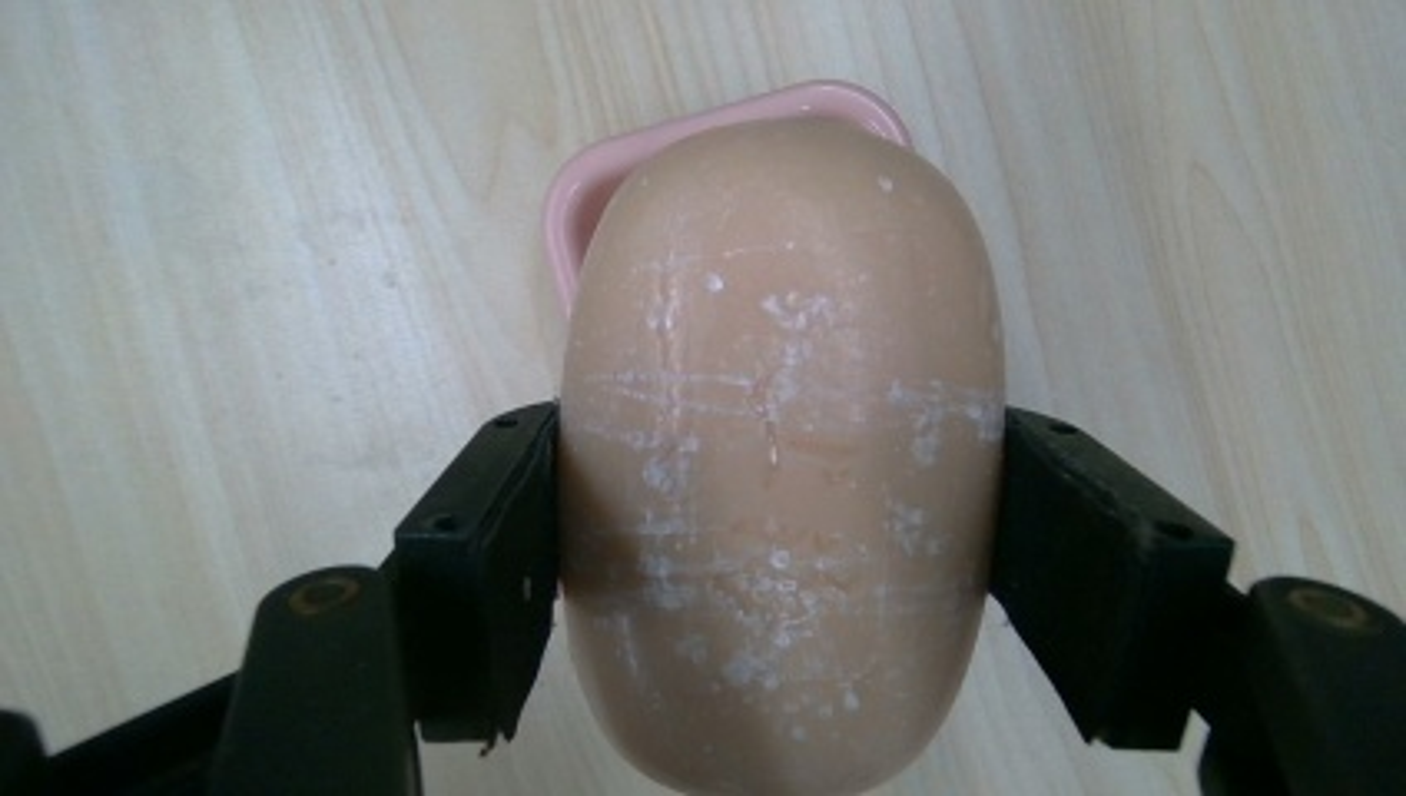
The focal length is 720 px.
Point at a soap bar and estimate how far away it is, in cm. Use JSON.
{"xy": [784, 399], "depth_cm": 7.4}
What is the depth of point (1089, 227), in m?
0.19
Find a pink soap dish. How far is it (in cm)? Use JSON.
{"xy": [588, 180], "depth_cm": 15.7}
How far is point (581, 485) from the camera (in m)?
0.08
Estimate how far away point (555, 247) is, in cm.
15.8
